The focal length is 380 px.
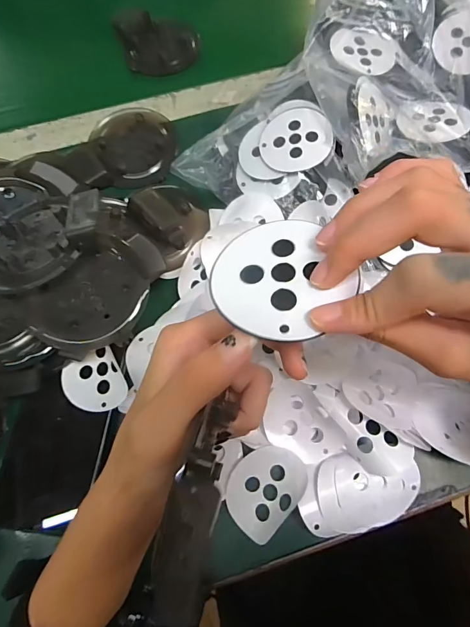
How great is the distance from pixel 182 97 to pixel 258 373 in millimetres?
325

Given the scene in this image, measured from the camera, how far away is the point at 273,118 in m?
0.32

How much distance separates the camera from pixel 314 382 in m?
0.28

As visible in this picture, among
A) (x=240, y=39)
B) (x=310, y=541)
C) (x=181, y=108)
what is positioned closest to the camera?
(x=310, y=541)

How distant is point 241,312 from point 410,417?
0.20 meters

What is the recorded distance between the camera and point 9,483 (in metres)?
0.30

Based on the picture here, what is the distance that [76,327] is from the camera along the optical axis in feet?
0.93

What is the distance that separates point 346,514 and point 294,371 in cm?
14.0

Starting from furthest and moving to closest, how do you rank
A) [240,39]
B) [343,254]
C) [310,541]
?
[240,39] → [310,541] → [343,254]

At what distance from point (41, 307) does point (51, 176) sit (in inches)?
5.00

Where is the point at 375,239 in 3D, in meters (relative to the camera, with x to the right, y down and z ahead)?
(0.050, -0.027, 0.129)

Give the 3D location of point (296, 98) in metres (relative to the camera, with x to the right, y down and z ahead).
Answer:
(0.054, -0.189, 0.312)

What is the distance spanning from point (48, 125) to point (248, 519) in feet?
1.34

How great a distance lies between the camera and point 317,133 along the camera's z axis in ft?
0.98

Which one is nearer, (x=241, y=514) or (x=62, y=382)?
(x=241, y=514)

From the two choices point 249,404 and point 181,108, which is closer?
point 249,404

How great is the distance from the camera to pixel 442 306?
0.385ft

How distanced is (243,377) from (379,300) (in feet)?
0.34

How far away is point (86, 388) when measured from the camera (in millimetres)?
302

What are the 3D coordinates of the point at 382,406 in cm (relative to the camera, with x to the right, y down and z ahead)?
(11.0, 6.6, 27.6)

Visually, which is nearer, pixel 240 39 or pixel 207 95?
pixel 207 95

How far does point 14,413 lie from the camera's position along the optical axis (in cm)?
30.7

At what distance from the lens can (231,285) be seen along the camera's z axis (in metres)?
0.16
